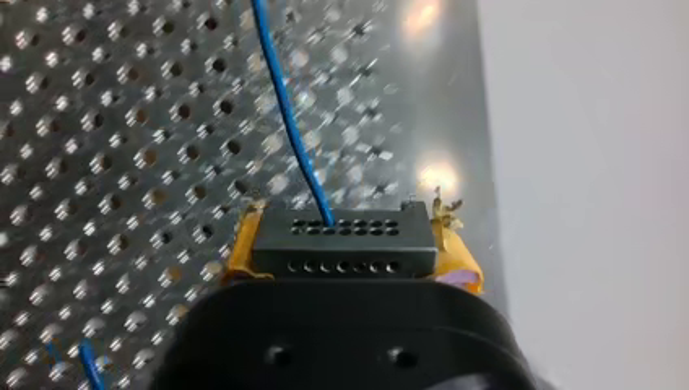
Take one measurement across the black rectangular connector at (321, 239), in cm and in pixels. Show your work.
Physical size ≈ 4.1 cm
Edge pixels: (255, 239), (433, 239)
Apparent size = 433 − 255 = 178 px
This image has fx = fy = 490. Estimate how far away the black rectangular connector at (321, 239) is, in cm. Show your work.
Distance = focal length × physical size / apparent size = 490 × 4.1 / 178 = 11.3 cm
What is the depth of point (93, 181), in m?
0.23
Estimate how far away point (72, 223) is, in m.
0.24
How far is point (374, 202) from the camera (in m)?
0.25
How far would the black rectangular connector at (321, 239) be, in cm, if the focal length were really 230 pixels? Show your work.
Distance = focal length × physical size / apparent size = 230 × 4.1 / 178 = 5.3 cm
